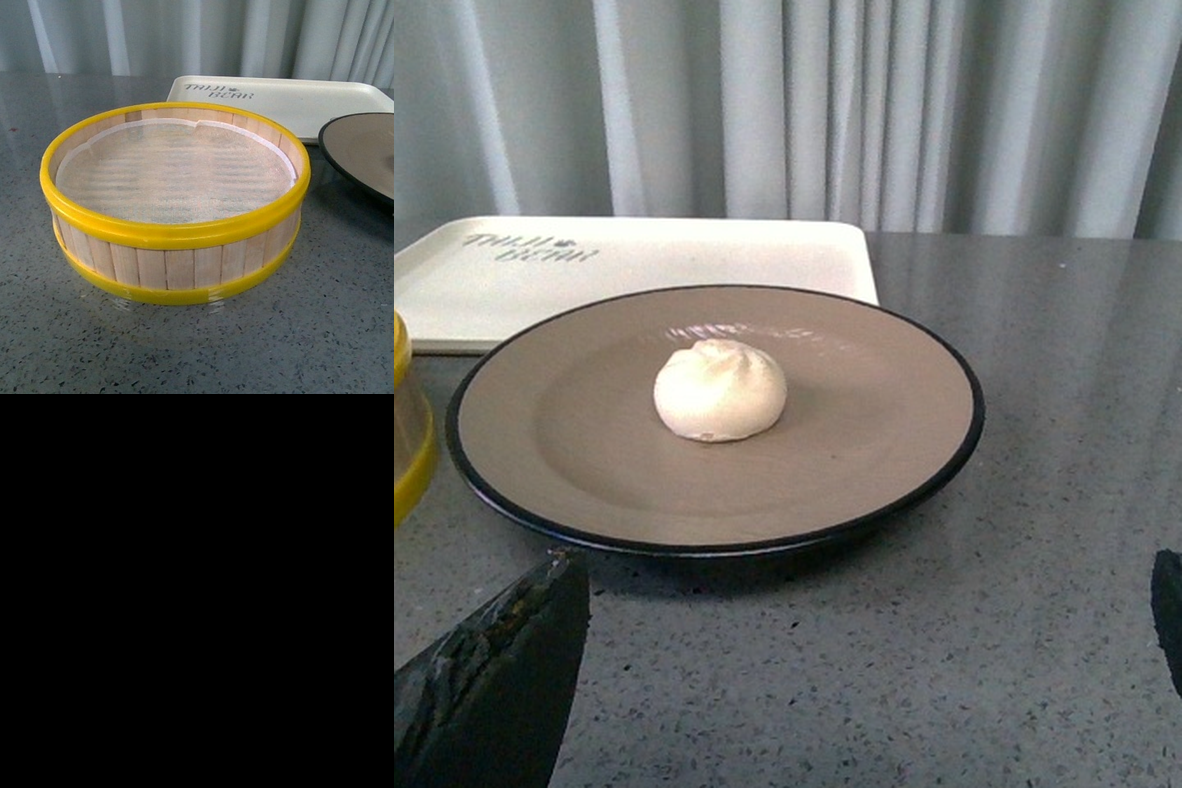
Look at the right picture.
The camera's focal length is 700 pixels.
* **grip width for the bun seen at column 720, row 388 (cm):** 5.8
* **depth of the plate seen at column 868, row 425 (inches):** 12.4
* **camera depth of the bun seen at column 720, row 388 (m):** 0.293
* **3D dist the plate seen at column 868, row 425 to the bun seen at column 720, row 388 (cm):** 7.0
